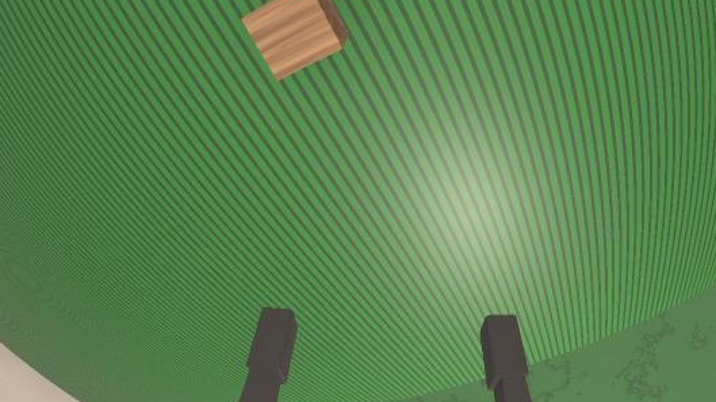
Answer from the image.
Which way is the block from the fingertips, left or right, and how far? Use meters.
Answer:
left by 0.046 meters
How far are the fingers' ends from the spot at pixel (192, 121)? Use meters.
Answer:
0.198 meters
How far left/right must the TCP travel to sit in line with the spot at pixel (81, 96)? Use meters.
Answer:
left by 0.234 meters
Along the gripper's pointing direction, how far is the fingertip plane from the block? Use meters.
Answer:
0.109 meters
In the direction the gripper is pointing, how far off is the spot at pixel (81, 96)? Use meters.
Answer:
0.138 meters
